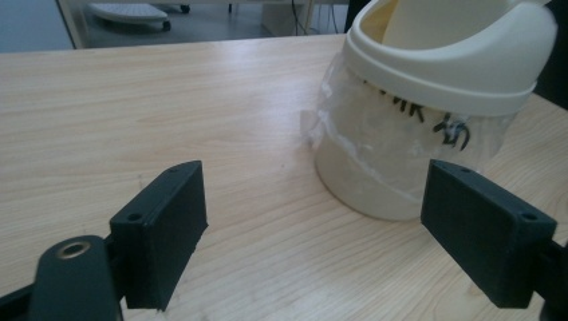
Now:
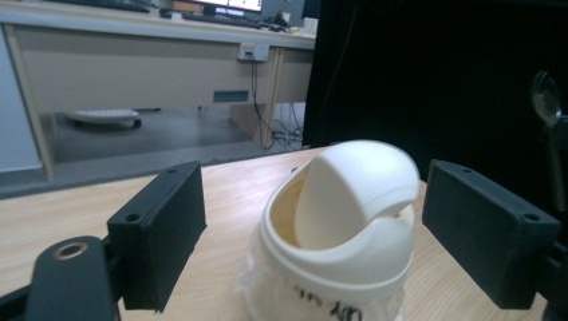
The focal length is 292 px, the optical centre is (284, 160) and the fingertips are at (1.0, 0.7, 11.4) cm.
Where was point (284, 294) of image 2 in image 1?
[377, 114]
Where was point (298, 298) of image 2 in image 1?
[396, 114]
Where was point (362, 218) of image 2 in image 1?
[502, 2]
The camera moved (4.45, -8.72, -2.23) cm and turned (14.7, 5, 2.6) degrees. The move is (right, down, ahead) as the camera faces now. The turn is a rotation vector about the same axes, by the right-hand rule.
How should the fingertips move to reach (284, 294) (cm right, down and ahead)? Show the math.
In image 1: (377, 114)
Lens distortion: small
With the camera's turn undone = (377, 114) rotated by (-14.7, -5, -2.6) degrees = (348, 186)
Disparity in y = 186 - 294 = -108 px
Pixels from centre = 186 - 160 = 26 px
Depth = (focal length * move down - pixels from centre * move ahead) / disparity = (292 * (-8.72) - 26 * (-2.23)) / (-108) = (-2546.24 - (-57.98)) / (-108) = -2488.26 / (-108) = 23.0 cm
Right of the camera = (x - centre x) * depth / focal length = (284 - 284) * 23.0 / 292 = 0.0 cm
Down from the camera = (y - centre y) * depth / focal length = (294 - 160) * 23.0 / 292 = 10.6 cm
Offset = (right, down, depth) - fingertips = (0.0, 10.6, 23.0) - (1.0, 0.7, 11.4) = (-1.0, 9.9, 11.6) cm
Between the fingers? no
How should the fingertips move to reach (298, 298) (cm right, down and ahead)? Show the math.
In image 1: (396, 114)
Lens distortion: small
With the camera's turn undone = (396, 114) rotated by (-14.7, -5, -2.6) degrees = (366, 185)
Disparity in y = 185 - 298 = -113 px
Pixels from centre = 185 - 160 = 25 px
Depth = (focal length * move down - pixels from centre * move ahead) / disparity = (292 * (-8.72) - 25 * (-2.23)) / (-113) = (-2546.24 - (-55.75)) / (-113) = -2490.49 / (-113) = 22.0 cm
Right of the camera = (x - centre x) * depth / focal length = (298 - 284) * 22.0 / 292 = 1.1 cm
Down from the camera = (y - centre y) * depth / focal length = (298 - 160) * 22.0 / 292 = 10.4 cm
Offset = (right, down, depth) - fingertips = (1.1, 10.4, 22.0) - (1.0, 0.7, 11.4) = (0.1, 9.7, 10.6) cm
Between the fingers? no
